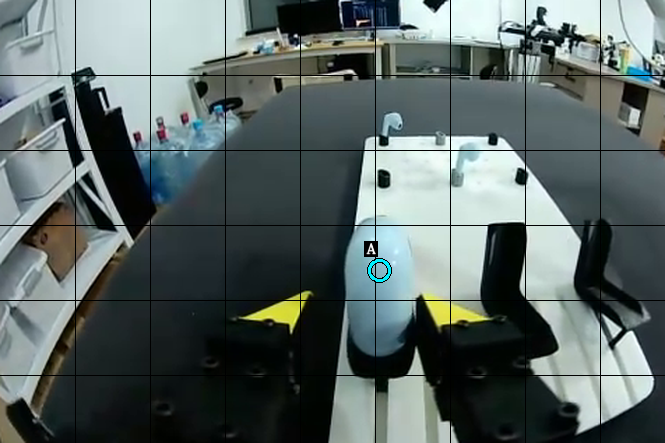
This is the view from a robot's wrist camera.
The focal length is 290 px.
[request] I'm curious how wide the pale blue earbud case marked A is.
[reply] 2.4 cm.
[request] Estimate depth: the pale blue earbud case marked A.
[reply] 9.1 cm.
